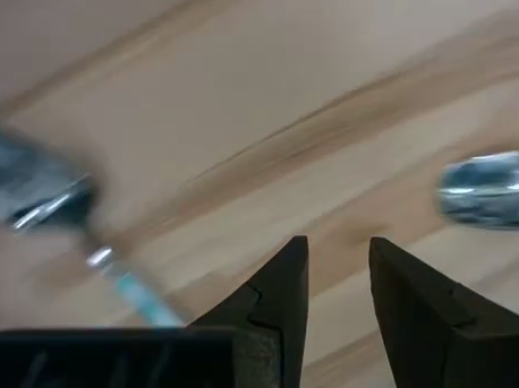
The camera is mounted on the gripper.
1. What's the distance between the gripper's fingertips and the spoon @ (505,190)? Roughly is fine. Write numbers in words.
four inches
